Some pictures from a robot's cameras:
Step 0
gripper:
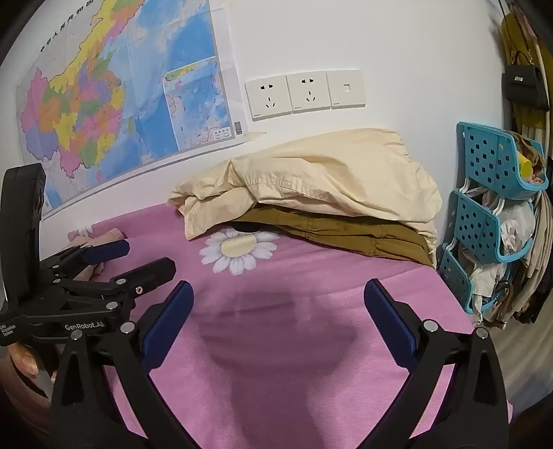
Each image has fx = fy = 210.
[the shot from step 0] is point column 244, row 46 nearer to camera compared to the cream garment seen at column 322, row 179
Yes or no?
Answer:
No
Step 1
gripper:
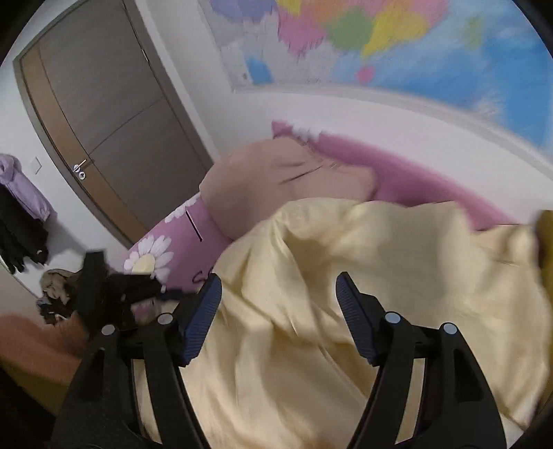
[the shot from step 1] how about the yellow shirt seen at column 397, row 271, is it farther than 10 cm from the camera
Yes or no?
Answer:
Yes
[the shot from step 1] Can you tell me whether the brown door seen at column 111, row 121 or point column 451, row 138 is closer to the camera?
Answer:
Closer: point column 451, row 138
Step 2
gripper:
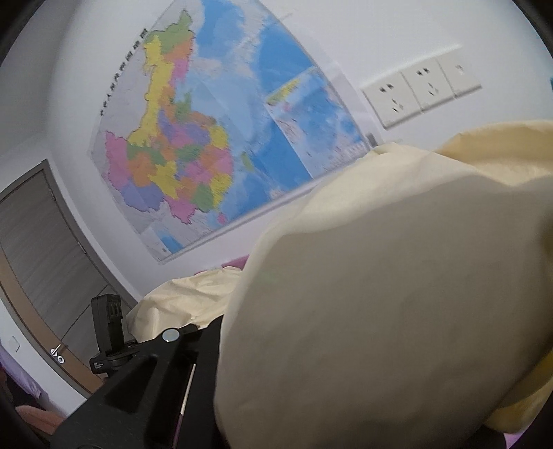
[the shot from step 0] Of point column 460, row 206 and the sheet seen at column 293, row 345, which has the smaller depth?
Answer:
Pretty sure it's the sheet seen at column 293, row 345.
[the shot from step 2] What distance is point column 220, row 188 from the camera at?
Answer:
Roughly 53.5 cm.
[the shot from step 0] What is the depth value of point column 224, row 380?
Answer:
It's about 16.4 cm away.
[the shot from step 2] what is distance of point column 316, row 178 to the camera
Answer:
44.5 cm.
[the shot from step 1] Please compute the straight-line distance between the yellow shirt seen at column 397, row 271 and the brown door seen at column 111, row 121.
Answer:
approx 148.2 cm
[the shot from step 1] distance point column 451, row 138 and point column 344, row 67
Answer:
It comes to 20.0 cm.
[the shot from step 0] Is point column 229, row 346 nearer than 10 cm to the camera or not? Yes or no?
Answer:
No
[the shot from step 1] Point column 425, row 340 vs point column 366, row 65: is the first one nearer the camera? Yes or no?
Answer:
Yes
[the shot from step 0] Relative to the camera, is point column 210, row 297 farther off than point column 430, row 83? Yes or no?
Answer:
No
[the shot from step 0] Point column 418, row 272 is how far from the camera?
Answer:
22.9 cm or so.
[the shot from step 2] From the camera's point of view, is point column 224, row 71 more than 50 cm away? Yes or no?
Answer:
No
